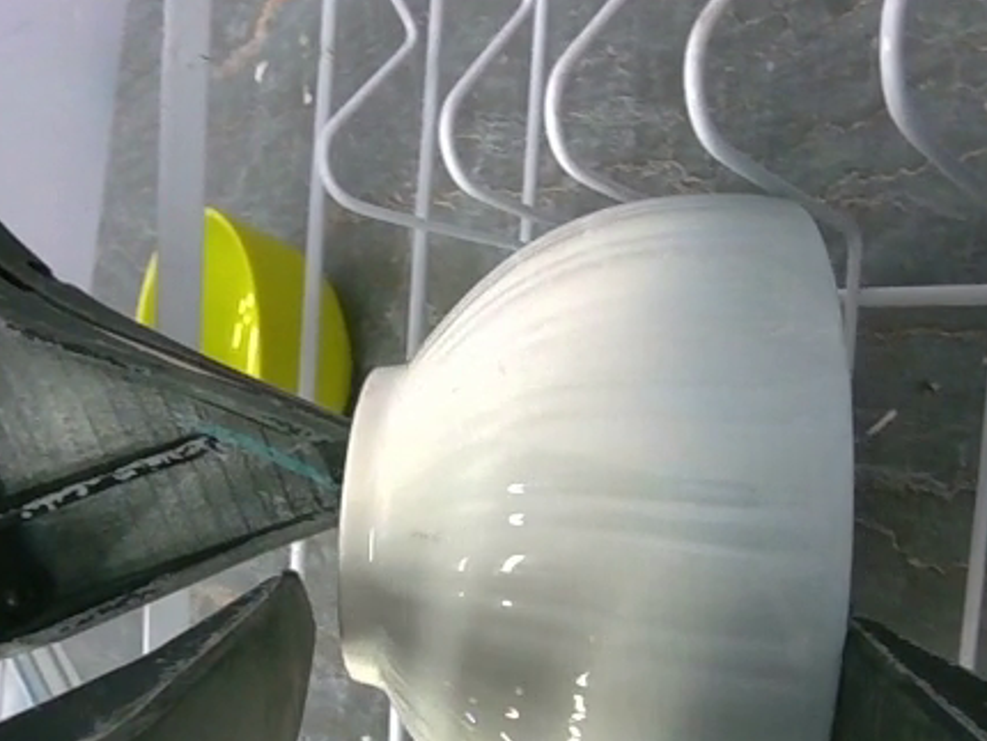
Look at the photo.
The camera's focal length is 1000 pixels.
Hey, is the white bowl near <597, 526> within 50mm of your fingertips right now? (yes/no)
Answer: Yes.
